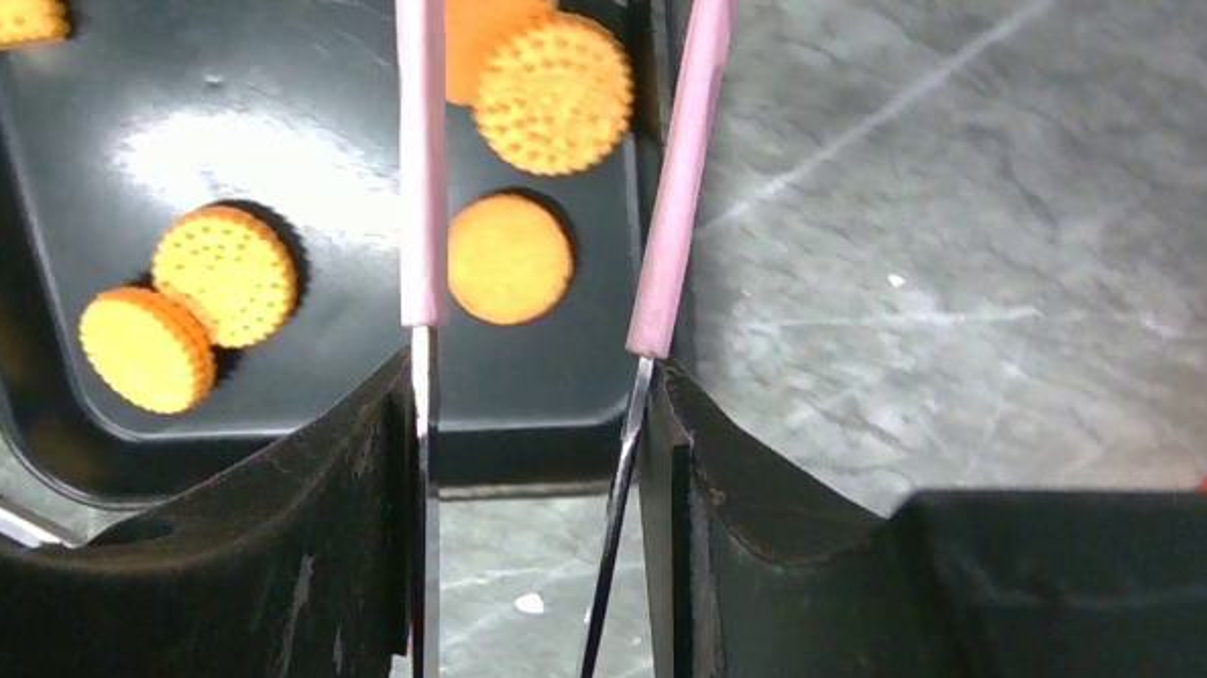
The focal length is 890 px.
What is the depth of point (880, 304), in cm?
29.0
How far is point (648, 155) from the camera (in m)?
0.28
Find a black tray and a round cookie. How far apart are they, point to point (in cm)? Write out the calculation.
Black tray: pixel (214, 96), depth ≈ 28.6 cm
Round cookie: pixel (507, 249), depth ≈ 28.5 cm
Difference in the image plane ≈ 10.7 cm
Depth difference = 28.6 - 28.5 = 0.1 cm
Straight-line distance = sqrt(difference in the image plane^2 + depth difference^2) = sqrt(10.7^2 + 0.1^2) = 10.7 cm
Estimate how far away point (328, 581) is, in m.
0.08
